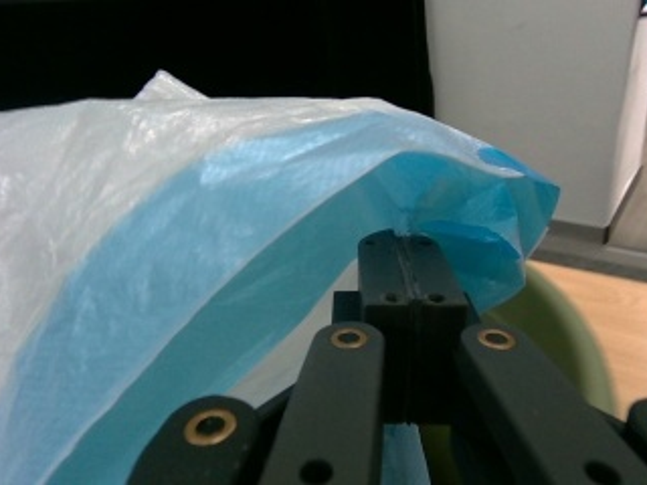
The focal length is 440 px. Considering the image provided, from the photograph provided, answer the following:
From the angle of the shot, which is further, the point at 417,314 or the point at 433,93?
the point at 433,93

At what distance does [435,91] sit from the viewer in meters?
1.80

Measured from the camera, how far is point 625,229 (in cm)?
172.0

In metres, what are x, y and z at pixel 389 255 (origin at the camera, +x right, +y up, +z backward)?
(0.016, -0.003, -0.104)

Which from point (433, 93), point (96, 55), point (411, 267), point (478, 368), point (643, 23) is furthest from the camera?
point (433, 93)

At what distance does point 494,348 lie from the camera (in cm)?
6.8

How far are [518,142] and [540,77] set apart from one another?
25.5cm

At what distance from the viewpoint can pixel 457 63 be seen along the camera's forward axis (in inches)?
66.91

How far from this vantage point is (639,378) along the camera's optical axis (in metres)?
0.35

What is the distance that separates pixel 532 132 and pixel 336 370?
6.059ft

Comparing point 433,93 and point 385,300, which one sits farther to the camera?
point 433,93

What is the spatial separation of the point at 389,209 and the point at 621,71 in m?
1.72

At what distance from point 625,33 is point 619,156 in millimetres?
454

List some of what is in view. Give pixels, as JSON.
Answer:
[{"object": "blue band", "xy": [263, 233]}]

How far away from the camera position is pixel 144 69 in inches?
44.82

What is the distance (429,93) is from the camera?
1.75 meters

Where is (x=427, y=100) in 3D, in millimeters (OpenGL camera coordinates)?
(415, 566, -1714)

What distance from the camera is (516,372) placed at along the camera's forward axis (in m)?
0.06
